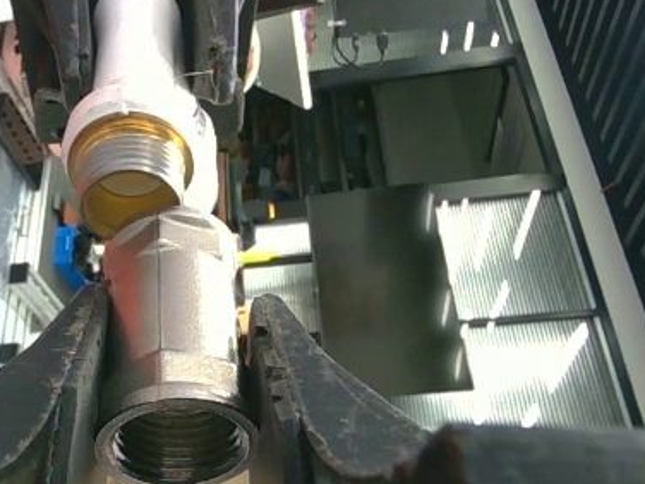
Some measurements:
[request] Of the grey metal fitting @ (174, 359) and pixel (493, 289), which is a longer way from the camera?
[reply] Pixel (493, 289) is further away.
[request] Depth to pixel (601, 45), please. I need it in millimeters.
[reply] I'd say 4405 millimeters.
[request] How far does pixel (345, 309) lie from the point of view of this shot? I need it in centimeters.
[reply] 405.4 centimeters or so.
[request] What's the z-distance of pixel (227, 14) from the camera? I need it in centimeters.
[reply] Close to 16.9 centimeters.
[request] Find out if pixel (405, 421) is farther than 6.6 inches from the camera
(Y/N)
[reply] N
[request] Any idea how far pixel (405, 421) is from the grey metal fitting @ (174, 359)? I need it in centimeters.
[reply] roughly 4.2 centimeters
